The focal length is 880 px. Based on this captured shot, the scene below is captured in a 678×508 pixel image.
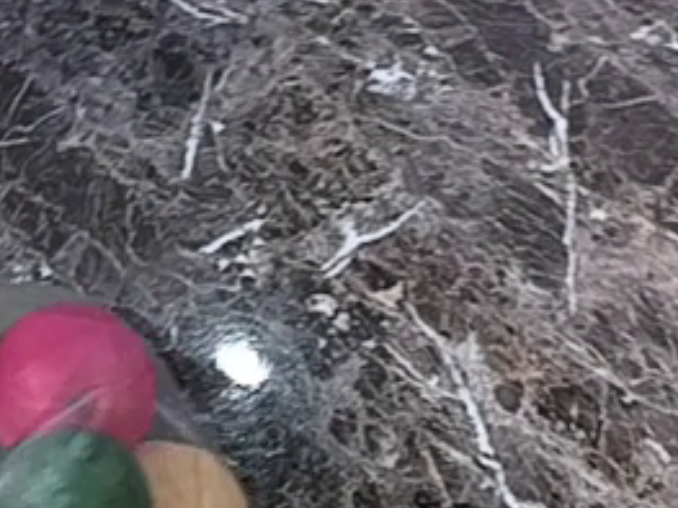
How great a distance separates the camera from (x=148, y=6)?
0.612 m

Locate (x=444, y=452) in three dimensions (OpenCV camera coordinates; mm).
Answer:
(53, 97, 428)

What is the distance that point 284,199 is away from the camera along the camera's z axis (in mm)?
513

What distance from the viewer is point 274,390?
454mm

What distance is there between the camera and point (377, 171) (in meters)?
0.514

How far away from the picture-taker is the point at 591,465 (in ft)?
1.361

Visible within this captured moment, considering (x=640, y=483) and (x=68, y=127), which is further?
(x=68, y=127)

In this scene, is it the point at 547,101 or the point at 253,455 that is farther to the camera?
the point at 547,101

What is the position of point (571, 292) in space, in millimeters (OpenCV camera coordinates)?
(123, 22, 461)

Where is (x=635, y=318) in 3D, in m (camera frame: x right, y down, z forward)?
(0.156, 0.036, 0.450)

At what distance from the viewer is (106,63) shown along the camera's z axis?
586 mm

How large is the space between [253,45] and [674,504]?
385mm

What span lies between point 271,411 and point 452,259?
12.6 cm

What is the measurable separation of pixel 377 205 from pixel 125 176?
15.9cm

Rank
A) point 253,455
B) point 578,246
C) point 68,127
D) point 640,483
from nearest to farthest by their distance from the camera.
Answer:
1. point 640,483
2. point 253,455
3. point 578,246
4. point 68,127

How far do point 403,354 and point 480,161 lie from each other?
0.417 ft

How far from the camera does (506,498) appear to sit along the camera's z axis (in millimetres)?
412

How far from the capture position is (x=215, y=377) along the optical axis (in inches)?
18.14

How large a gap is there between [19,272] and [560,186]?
1.056 feet

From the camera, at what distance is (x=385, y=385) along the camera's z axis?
1.473ft

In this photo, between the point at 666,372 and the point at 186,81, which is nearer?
the point at 666,372

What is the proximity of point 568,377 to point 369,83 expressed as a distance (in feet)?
0.734

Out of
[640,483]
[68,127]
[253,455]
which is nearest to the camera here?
[640,483]
